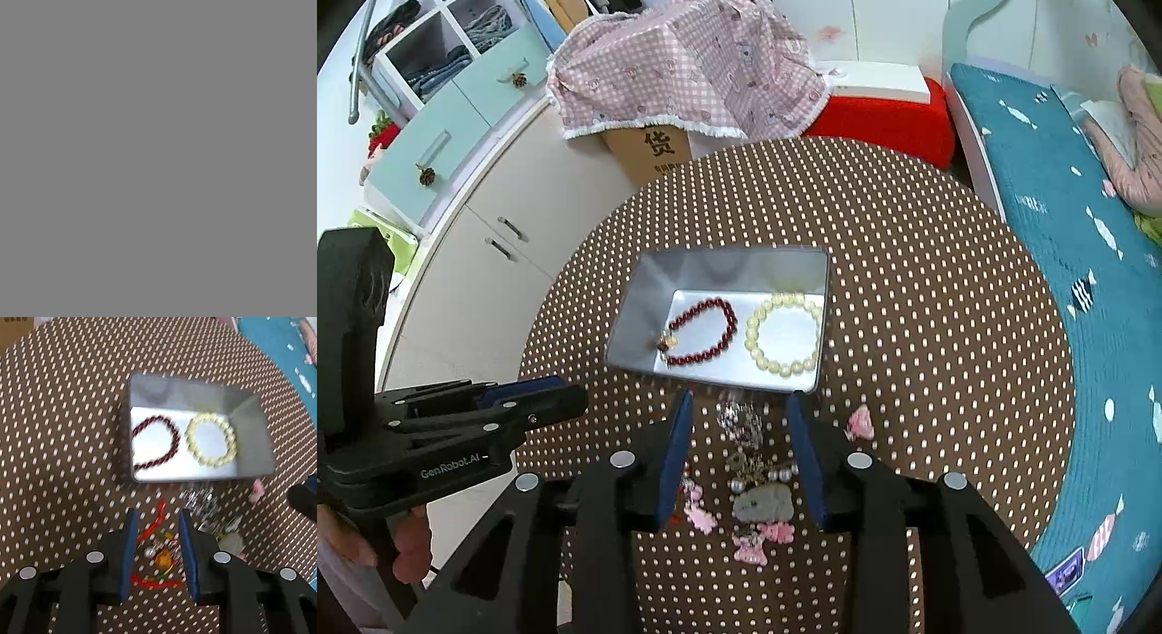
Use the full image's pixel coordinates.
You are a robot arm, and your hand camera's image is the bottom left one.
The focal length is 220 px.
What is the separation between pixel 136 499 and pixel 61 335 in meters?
0.232

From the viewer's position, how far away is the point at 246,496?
0.255 metres

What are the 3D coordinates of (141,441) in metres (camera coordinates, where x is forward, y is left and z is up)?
(0.227, 0.017, 0.035)

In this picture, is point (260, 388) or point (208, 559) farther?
point (260, 388)

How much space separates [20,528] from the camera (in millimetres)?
178

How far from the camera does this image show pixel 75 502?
19.9 cm

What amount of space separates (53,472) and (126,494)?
0.075 metres

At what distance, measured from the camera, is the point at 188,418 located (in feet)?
0.824

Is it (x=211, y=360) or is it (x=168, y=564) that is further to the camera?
(x=211, y=360)

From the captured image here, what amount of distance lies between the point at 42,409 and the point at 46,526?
12.2 centimetres

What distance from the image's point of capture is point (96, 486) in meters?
0.208

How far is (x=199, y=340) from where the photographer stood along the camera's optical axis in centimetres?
29.3

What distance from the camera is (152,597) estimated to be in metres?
0.200

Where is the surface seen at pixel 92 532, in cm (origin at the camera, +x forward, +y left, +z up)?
(19.8, 6.1, -5.5)

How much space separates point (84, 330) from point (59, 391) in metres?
0.106

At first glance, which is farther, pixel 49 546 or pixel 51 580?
pixel 49 546

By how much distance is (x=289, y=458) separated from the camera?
29.5 cm
